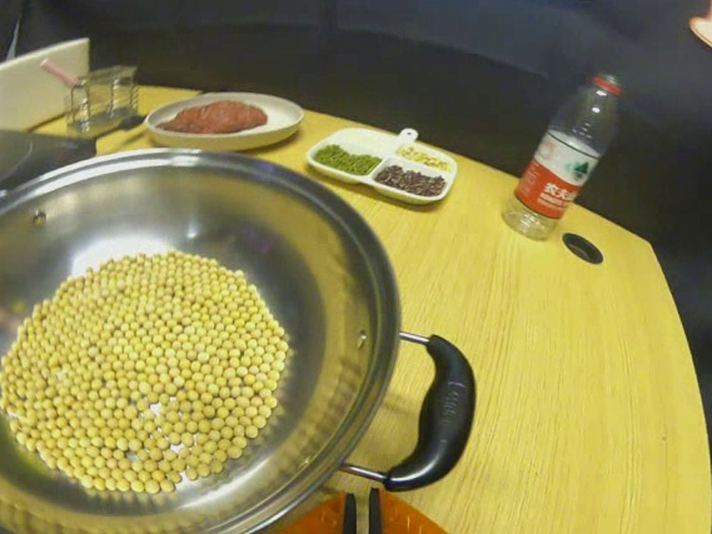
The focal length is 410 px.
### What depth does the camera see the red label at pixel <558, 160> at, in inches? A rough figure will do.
Its depth is about 14 inches.

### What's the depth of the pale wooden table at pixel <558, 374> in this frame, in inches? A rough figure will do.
10 inches or so.

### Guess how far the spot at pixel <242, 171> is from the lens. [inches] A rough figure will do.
Looks like 10 inches.

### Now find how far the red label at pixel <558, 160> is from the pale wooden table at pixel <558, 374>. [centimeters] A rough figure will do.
I get 24 centimeters.

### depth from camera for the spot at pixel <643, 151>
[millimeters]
437 millimeters or so.

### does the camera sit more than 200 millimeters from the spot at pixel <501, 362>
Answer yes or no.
Yes

